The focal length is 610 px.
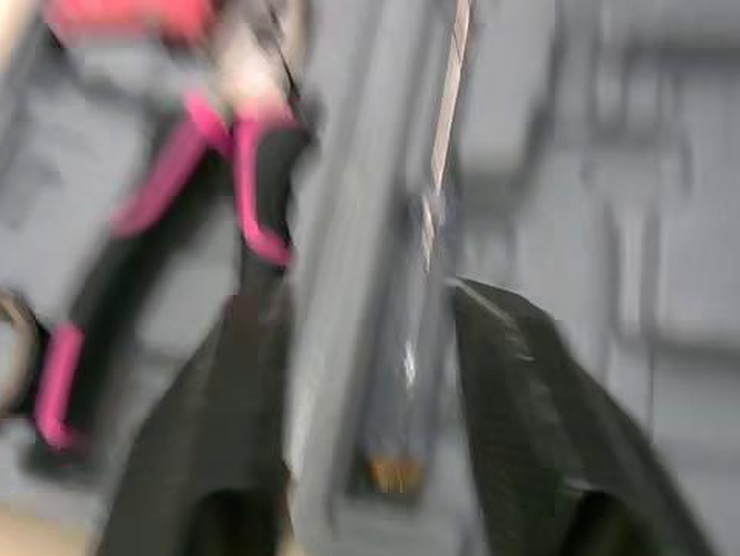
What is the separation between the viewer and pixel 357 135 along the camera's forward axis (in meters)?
0.159

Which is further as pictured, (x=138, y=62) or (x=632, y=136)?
(x=138, y=62)

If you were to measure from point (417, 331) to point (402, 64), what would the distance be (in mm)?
74

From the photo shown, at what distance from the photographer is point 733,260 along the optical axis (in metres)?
0.127

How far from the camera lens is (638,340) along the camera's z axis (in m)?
0.125

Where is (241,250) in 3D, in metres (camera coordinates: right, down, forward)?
(-0.033, -0.007, 0.156)

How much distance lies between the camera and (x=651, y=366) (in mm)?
126

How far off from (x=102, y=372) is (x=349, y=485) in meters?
0.073

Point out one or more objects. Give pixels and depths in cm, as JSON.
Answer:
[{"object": "open tool case", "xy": [728, 232], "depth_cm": 13.2}]

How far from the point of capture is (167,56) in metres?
0.193

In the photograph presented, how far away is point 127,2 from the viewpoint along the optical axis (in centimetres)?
19.1

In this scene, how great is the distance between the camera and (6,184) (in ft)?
0.625

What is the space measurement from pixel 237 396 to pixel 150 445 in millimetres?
11

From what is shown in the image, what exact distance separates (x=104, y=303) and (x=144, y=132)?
61 millimetres

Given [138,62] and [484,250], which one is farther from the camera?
[138,62]

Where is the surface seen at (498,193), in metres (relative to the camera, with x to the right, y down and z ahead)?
(0.031, -0.021, 0.150)

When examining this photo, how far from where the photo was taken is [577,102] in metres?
0.155
